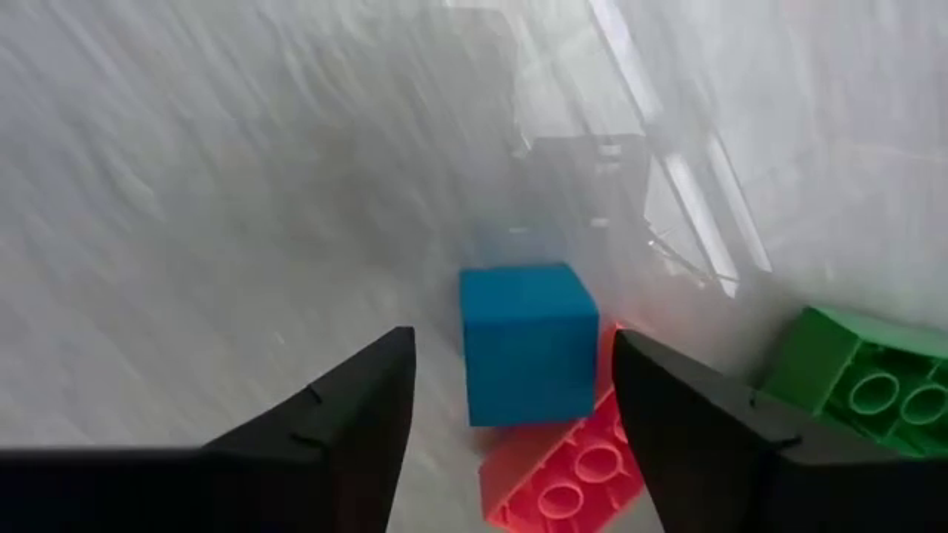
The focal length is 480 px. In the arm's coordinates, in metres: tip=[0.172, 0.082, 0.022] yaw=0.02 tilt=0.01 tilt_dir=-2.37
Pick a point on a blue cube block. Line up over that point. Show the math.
Blue cube block: pixel (528, 341)
Where the gripper would land: (519, 349)
Gap right in the image ≈ 0.002 m
Gap up in the image ≈ 0.003 m
Image right, in the arm's axes = (cos(yaw), sin(yaw)) = (cos(0.02), sin(0.02)) = (1.000, 0.020)
Image up, in the arm's axes = (-sin(yaw), cos(yaw)) = (-0.020, 1.000)
Move = gap right × image right + gap up × image up = 0.002 × (1.000, 0.020) + 0.003 × (-0.020, 1.000) = (0.002, 0.003) m
New position = tip + move = (0.172, 0.082) + (0.002, 0.003) = (0.174, 0.085) m
Length of the move = √(0.002² + 0.003²) = 0.004 m
Lined up to begin with (within 0.02 m)? 0.004 < 0.02, so yes
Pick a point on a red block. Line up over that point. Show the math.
Red block: pixel (571, 474)
Where the gripper would land: (519, 349)
Gap right in the image ≈ 0.017 m
Gap up in the image ≈ -0.046 m
Image right, in the arm's axes = (cos(yaw), sin(yaw)) = (cos(0.02), sin(0.02)) = (1.000, 0.020)
Image up, in the arm's axes = (-sin(yaw), cos(yaw)) = (-0.020, 1.000)
Move = gap right × image right + gap up × image up = 0.017 × (1.000, 0.020) + (-0.046) × (-0.020, 1.000) = (0.018, -0.046) m
New position = tip + move = (0.172, 0.082) + (0.018, -0.046) = (0.190, 0.036) m
Length of the move = √(0.018² + (-0.046)²) = 0.049 m
Lined up to begin with (within 0.02 m)? 0.049 ≥ 0.02, so no
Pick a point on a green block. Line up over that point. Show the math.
Green block: pixel (874, 376)
Where the gripper would land: (519, 349)
Gap right in the image ≈ 0.095 m
Gap up in the image ≈ -0.015 m
Image right, in the arm's axes = (cos(yaw), sin(yaw)) = (cos(0.02), sin(0.02)) = (1.000, 0.020)
Image up, in the arm's axes = (-sin(yaw), cos(yaw)) = (-0.020, 1.000)
Move = gap right × image right + gap up × image up = 0.095 × (1.000, 0.020) + (-0.015) × (-0.020, 1.000) = (0.095, -0.013) m
New position = tip + move = (0.172, 0.082) + (0.095, -0.013) = (0.267, 0.069) m
Length of the move = √(0.095² + (-0.013)²) = 0.096 m
Lined up to begin with (within 0.02 m)? 0.096 ≥ 0.02, so no
